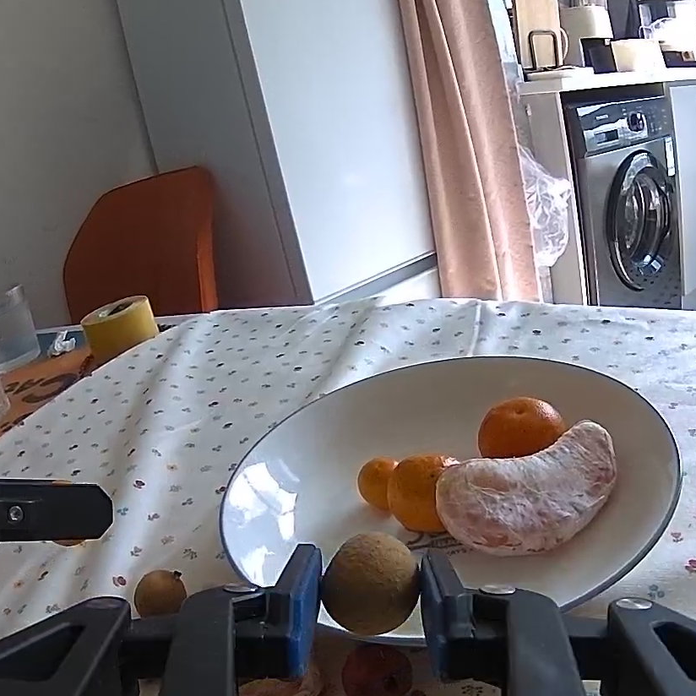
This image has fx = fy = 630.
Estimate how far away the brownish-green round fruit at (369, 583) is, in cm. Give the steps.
Physical size: about 2.2 cm
Edge pixels: (369, 533), (369, 635)
Apparent size = 635 - 533 = 102 px
Distance from the camera = focal length * physical size / apparent size = 630 * 2.2 / 102 = 13.6 cm
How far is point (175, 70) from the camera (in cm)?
114.3
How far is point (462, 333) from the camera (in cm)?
50.1
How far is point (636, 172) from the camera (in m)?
1.707
